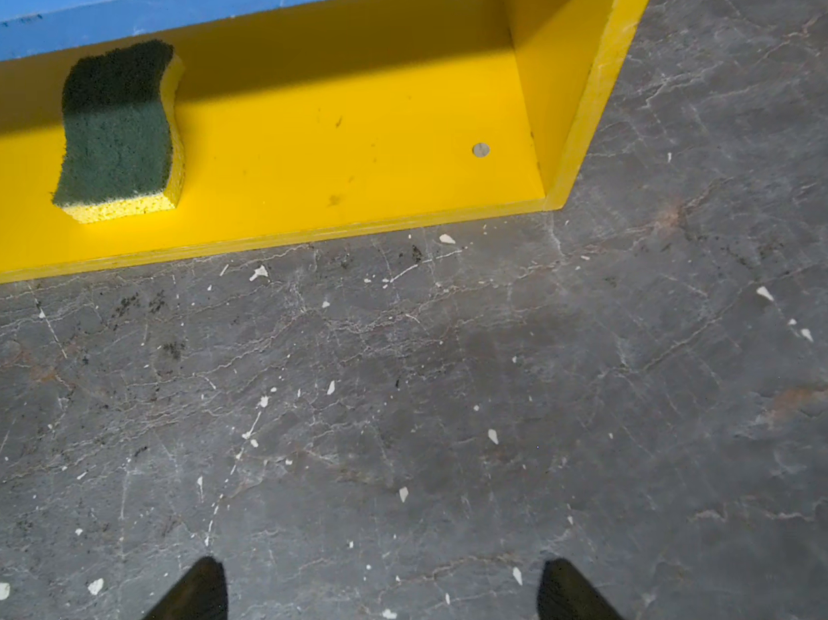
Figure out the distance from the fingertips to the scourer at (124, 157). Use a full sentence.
The gap between the jaw tips and the scourer at (124, 157) is about 266 mm.
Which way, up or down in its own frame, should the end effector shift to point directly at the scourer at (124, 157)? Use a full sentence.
In the gripper's own frame, pointing straight at the scourer at (124, 157) requires the gripper to move up.
